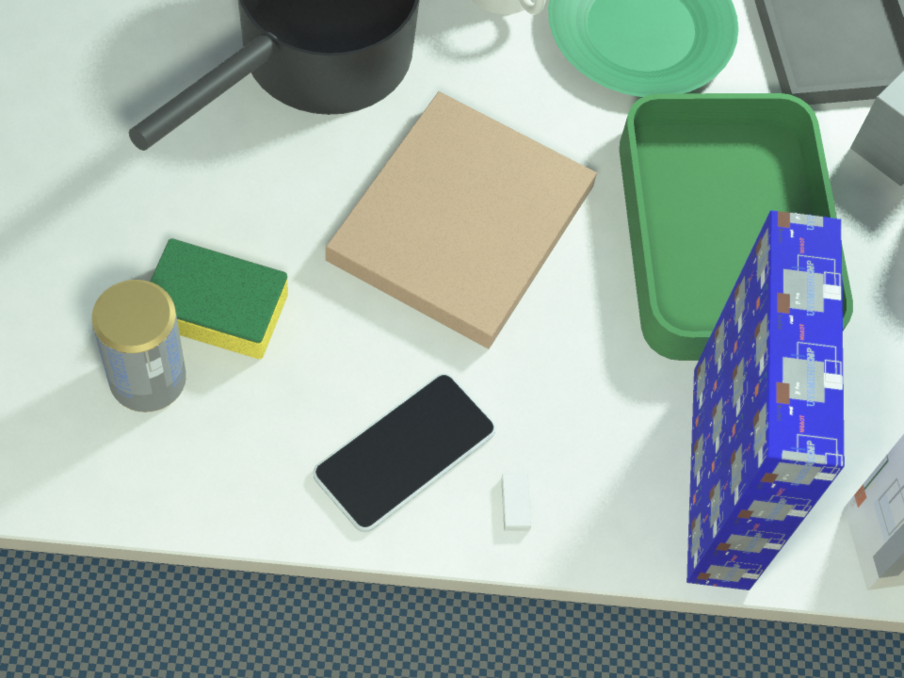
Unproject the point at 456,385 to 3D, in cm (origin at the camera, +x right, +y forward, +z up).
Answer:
(0.4, 138.5, -4.1)

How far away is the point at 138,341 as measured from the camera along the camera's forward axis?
1.256m

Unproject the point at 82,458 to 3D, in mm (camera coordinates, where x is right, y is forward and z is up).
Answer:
(-311, 1338, -100)

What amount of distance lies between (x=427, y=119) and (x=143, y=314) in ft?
1.197

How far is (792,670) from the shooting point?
1963 mm

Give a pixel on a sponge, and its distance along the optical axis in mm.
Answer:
[221, 297], 1374 mm

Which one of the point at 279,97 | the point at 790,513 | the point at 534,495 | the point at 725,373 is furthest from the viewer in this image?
the point at 279,97

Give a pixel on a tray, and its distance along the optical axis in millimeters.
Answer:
[712, 201], 1498 millimeters

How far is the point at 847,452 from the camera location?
1393 mm

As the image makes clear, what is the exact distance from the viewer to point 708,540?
1255mm

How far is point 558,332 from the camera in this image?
142.5cm

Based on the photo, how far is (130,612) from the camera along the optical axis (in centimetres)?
193.6

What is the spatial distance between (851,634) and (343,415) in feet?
2.979

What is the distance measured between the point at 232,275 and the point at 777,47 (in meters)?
0.589

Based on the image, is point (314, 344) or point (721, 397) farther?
point (314, 344)

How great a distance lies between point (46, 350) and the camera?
4.530 feet

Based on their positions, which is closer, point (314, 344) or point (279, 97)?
point (314, 344)

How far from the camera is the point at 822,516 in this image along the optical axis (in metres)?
1.363

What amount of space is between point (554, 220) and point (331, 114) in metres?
0.242
